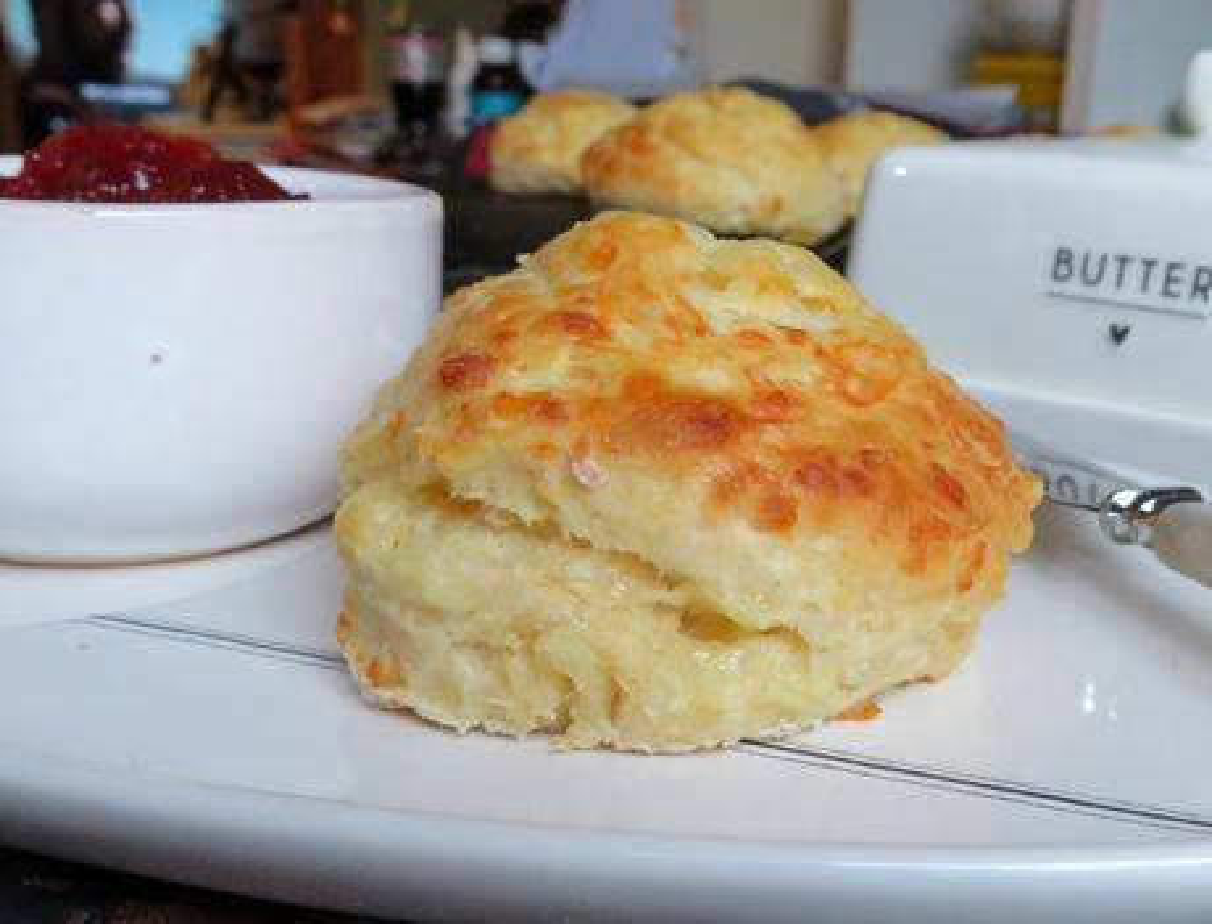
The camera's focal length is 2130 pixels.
What depth would a depth sensor at the camera report for point <30, 551>?
A. 24.8 cm
B. 40.2 cm

A

Camera-to-scone on plate @ <670, 498> range?
A. 4.7 cm
B. 22.1 cm
C. 47.8 cm
D. 10.2 cm

B

Distance from point <707, 448> to the scone on plate @ <670, 498>?

0.7 cm

From this vantage point, how far off is point <515, 562>?
A. 22.4 cm
B. 38.9 cm
C. 67.4 cm
D. 12.9 cm

A

Quick one: depth of point <707, 448>?
A. 192.3 cm
B. 45.6 cm
C. 93.6 cm
D. 22.2 cm

D

I want to know how far point <204, 656> is from the camera.
A. 12.0 cm
B. 23.1 cm

B

